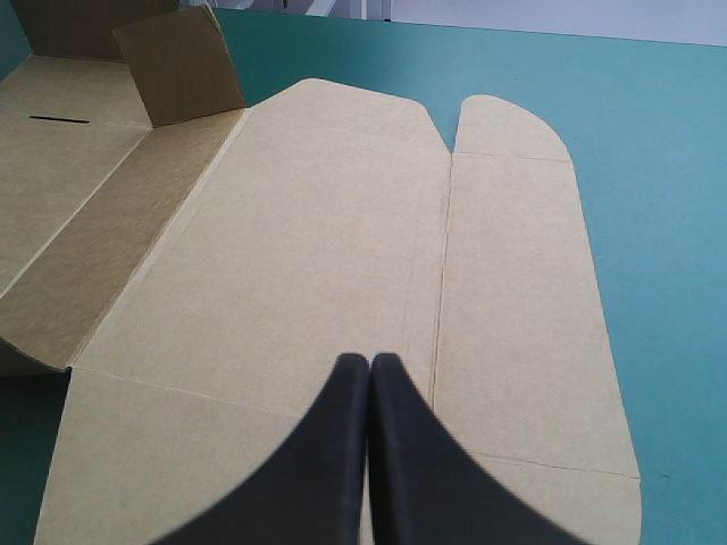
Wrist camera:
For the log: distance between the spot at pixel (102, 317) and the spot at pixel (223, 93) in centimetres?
Straight line: 24 cm.
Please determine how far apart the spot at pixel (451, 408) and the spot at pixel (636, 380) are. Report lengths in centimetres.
Somewhere around 11 cm.
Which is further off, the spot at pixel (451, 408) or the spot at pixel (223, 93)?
The more distant is the spot at pixel (223, 93).
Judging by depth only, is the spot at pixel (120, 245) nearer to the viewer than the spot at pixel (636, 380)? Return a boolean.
False
